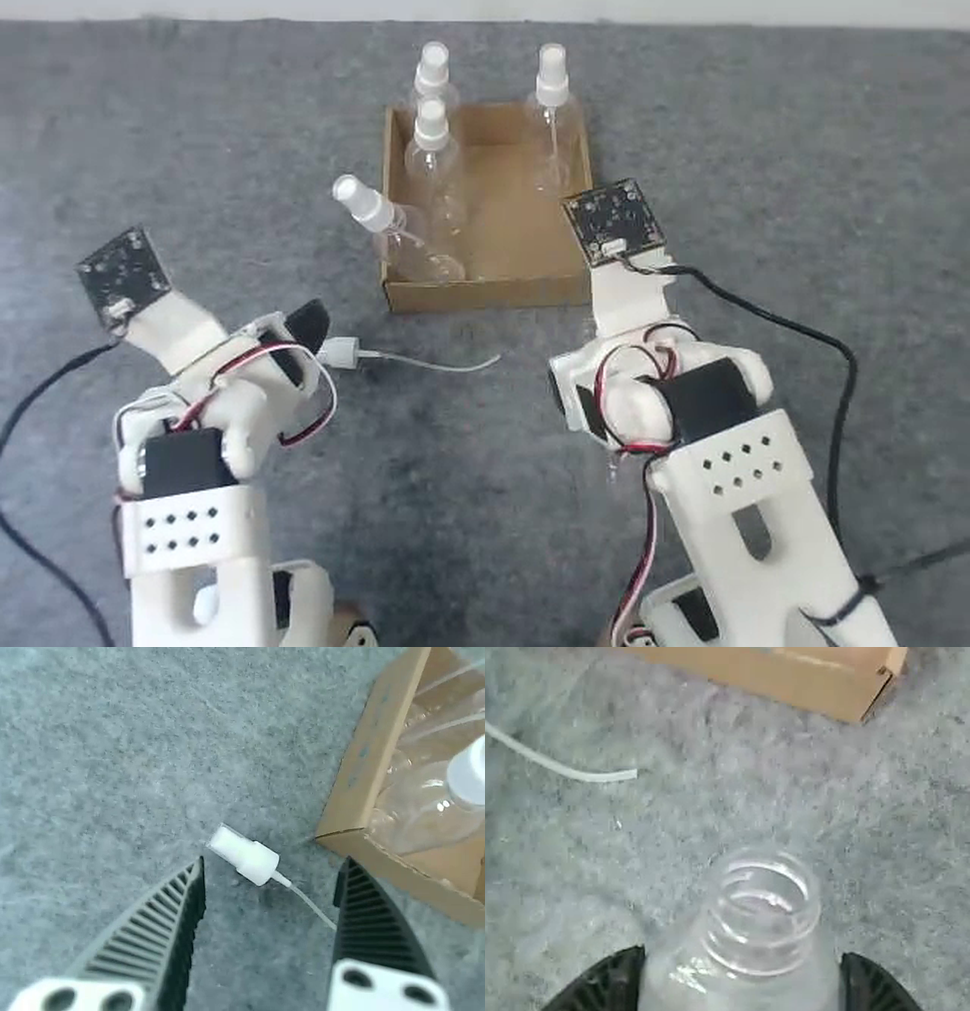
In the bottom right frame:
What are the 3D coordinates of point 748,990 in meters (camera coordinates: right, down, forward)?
(0.005, 0.035, 0.126)

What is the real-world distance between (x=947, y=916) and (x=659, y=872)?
108 mm

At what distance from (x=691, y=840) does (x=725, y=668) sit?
0.06m

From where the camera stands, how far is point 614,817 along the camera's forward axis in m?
0.23

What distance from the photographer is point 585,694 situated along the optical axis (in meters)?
0.23

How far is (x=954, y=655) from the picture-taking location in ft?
0.74

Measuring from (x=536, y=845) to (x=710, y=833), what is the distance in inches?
2.63

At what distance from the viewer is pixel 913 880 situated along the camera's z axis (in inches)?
8.55

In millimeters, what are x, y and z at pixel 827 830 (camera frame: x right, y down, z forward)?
(38, 1, 221)

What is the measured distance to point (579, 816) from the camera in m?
0.23

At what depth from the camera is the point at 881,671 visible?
0.18 m

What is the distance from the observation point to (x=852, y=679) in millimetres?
190

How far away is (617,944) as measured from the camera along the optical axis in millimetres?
222

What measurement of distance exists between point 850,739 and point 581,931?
0.12 m

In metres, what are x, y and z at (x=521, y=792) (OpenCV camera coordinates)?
(-0.079, -0.014, 0.230)

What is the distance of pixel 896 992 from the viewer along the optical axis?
11.6cm

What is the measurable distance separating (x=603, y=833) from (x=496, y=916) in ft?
0.17
